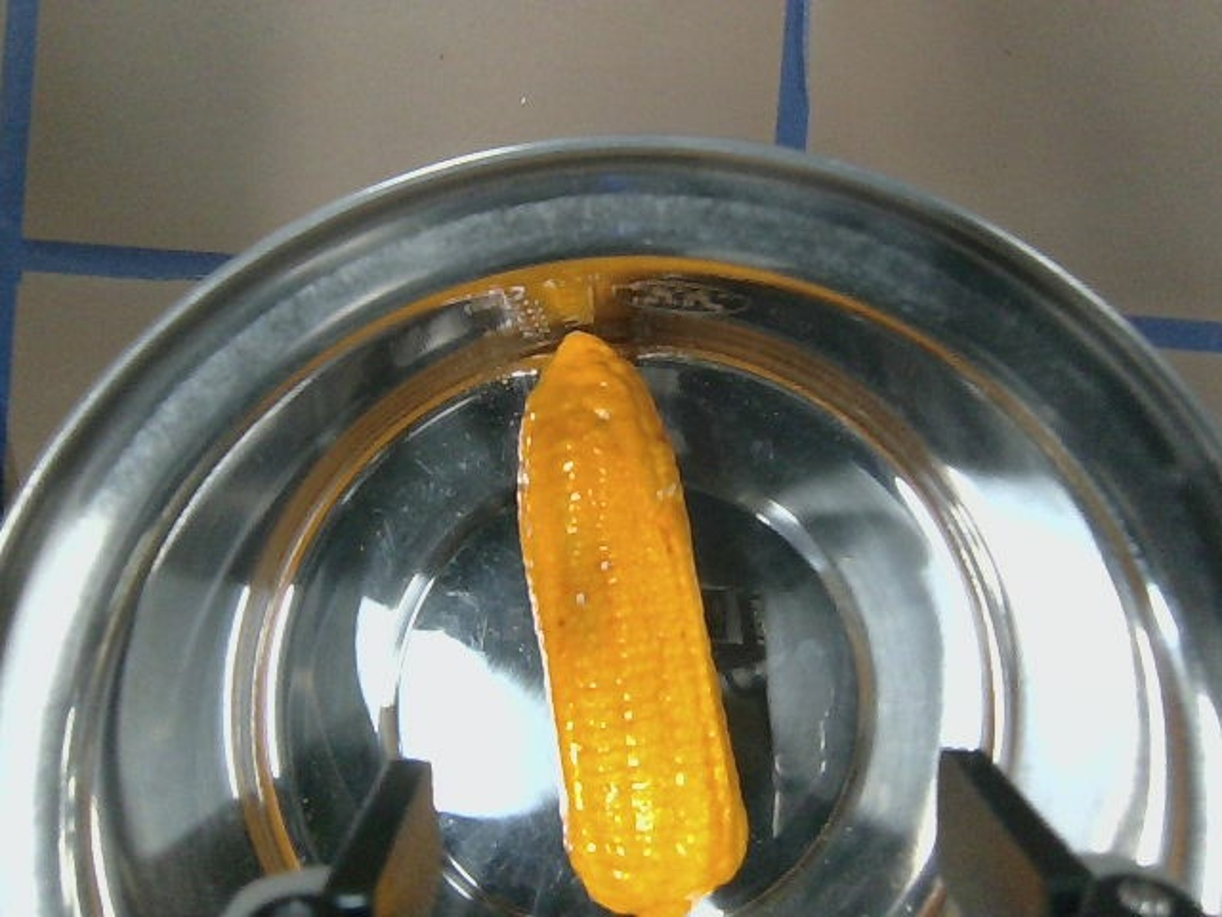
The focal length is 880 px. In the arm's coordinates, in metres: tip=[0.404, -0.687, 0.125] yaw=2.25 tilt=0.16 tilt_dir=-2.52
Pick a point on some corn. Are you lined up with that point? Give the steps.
Corn: at (652, 807)
Spot straight below the gripper: (667, 727)
Gap right in the picture ≈ -0.004 m
Gap up in the picture ≈ -0.017 m
Picture right, in the arm's axes = (cos(yaw), sin(yaw)) = (cos(2.25), sin(2.25)) = (-0.628, 0.778)
Picture up, in the arm's axes = (-sin(yaw), cos(yaw)) = (-0.778, -0.628)
Move = gap right * picture right + gap up * picture up = -0.004 * (-0.628, 0.778) + (-0.017) * (-0.778, -0.628) = (0.016, 0.008) m
Goal = tip + move = (0.404, -0.687) + (0.016, 0.008) = (0.420, -0.679) m
Distance to move = sqrt(0.016^2 + 0.008^2) = 0.018 m
Lined up (within 0.02 m)? 0.018 < 0.02, so yes
